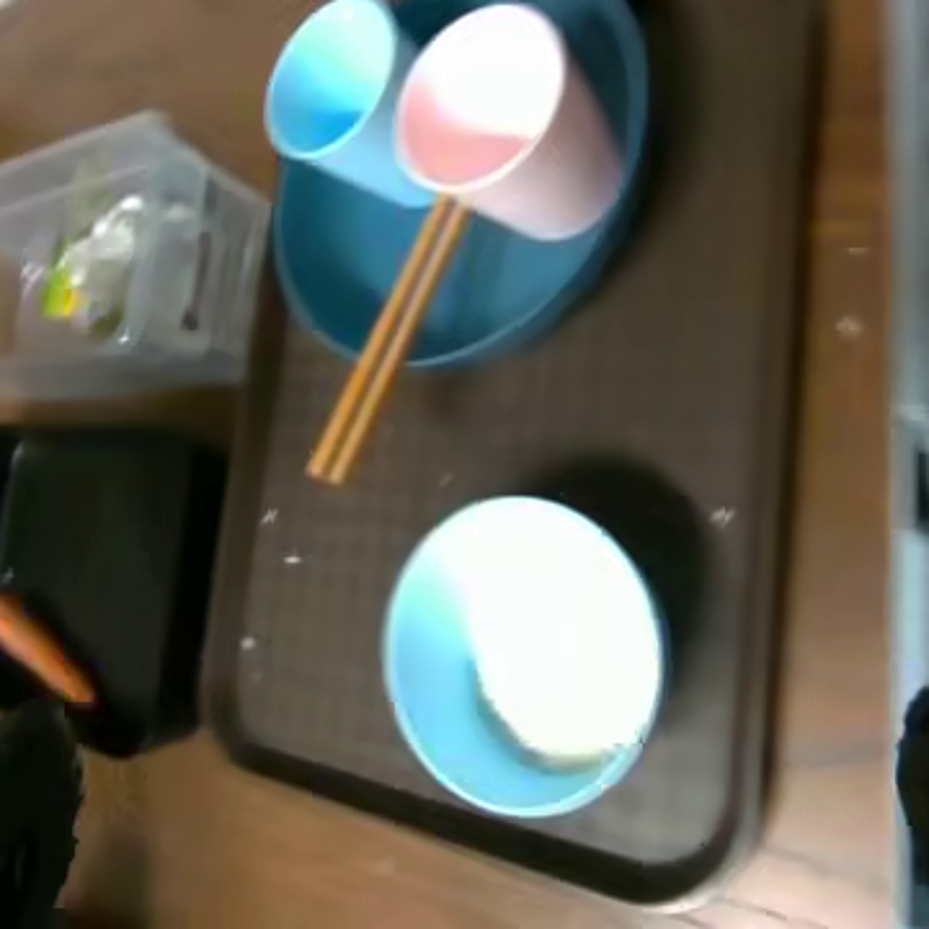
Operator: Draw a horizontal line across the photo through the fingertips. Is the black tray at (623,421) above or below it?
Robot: Above.
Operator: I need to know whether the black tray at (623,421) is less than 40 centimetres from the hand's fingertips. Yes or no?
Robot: Yes.
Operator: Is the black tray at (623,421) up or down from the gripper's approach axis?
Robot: Down.
